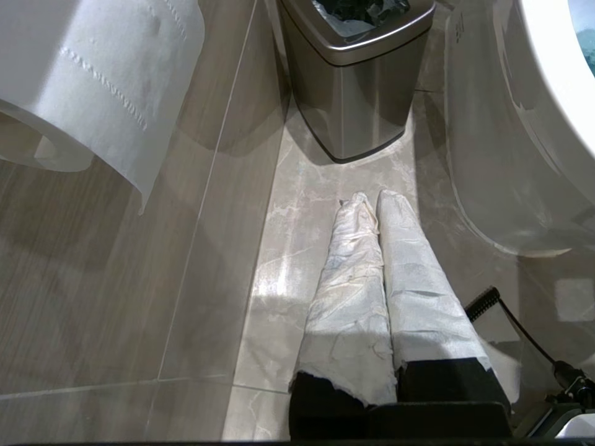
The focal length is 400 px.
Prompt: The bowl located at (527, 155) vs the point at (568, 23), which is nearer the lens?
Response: the point at (568, 23)

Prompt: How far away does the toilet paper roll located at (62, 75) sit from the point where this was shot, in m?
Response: 0.142 m

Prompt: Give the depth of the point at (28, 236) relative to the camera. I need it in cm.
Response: 25.3 cm

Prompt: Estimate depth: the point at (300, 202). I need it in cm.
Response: 79.3 cm

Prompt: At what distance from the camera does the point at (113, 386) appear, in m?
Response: 0.356 m

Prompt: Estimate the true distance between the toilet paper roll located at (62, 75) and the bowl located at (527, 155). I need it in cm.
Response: 42.1 cm

